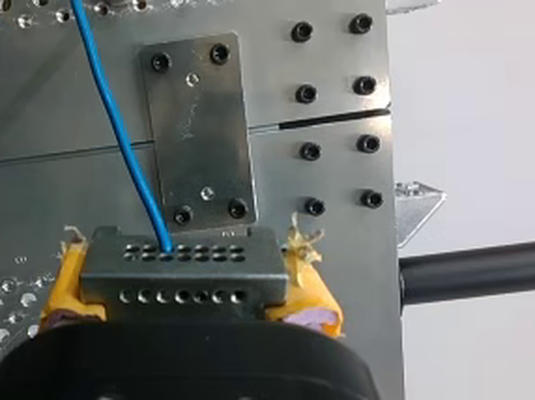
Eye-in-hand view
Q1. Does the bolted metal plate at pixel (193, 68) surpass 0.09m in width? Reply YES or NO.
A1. NO

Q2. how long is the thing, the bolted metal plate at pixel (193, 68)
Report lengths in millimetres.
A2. 99mm

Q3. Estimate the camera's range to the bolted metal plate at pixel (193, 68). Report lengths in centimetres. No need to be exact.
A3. 29cm

